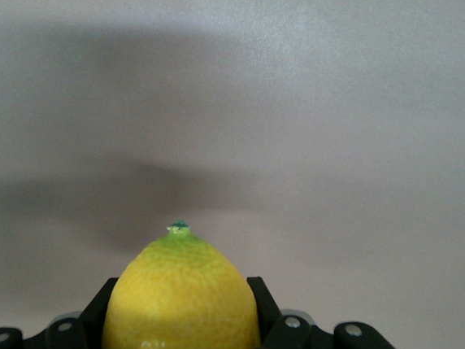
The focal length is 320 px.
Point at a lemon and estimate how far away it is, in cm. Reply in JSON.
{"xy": [182, 309], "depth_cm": 9.9}
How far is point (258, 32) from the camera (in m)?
0.207
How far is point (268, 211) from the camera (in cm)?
25.6
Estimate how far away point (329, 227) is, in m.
0.261
